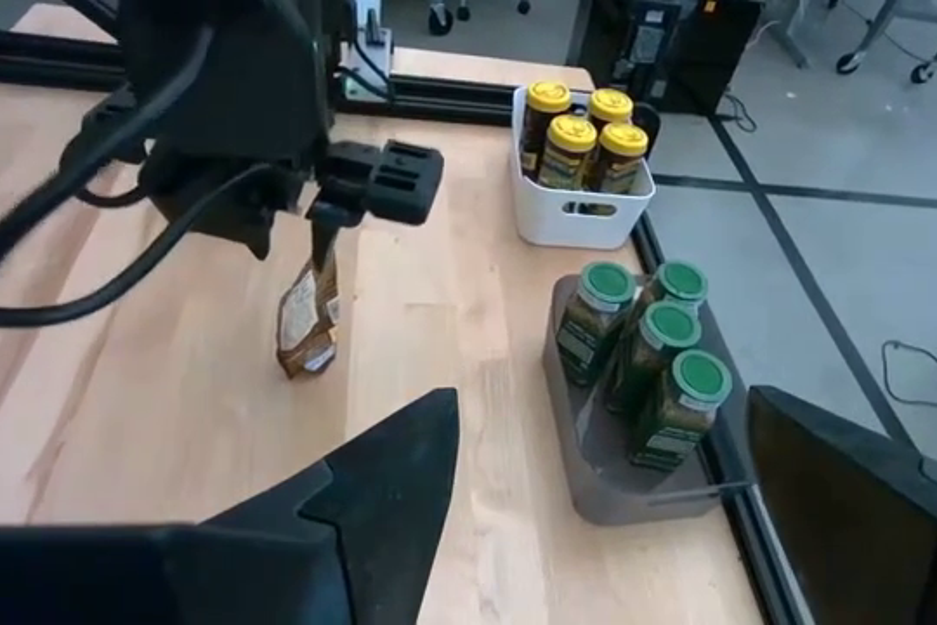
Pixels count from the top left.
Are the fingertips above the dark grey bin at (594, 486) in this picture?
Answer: yes
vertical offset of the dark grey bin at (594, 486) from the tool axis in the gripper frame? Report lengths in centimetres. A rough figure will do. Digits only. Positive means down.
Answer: 19
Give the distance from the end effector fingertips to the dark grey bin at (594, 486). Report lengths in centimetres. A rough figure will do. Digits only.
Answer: 30
